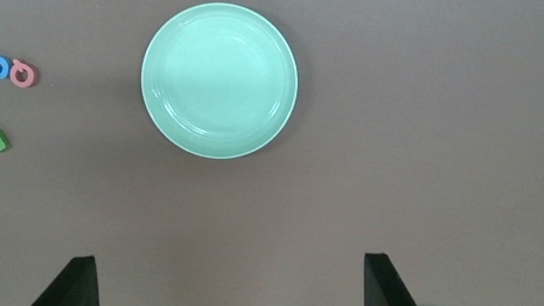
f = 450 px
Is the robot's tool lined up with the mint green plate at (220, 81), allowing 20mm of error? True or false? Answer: False
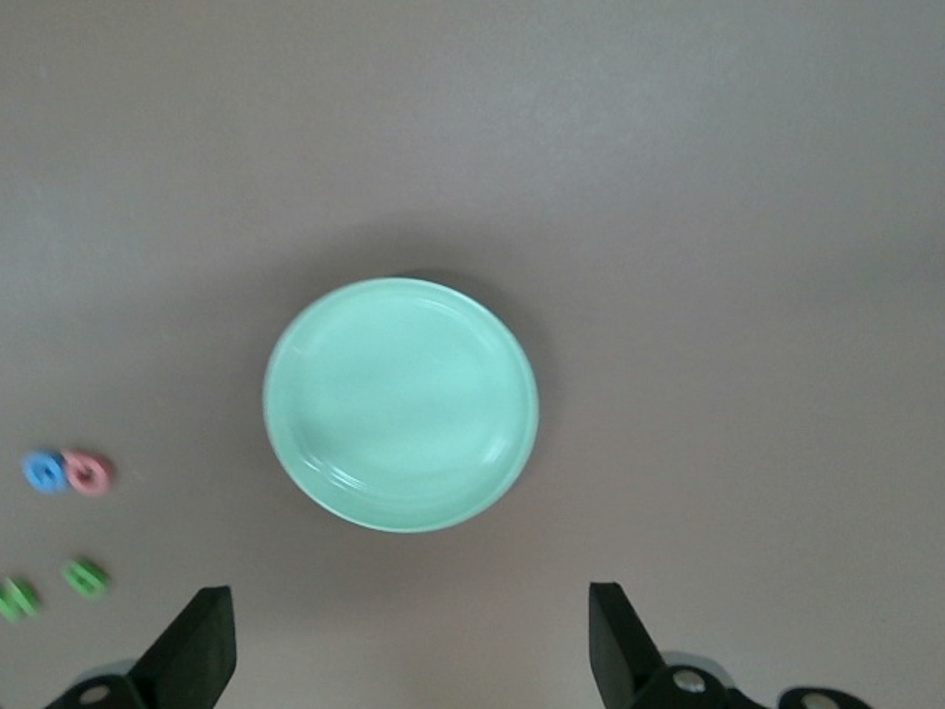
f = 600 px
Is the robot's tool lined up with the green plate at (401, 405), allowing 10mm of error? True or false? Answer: False
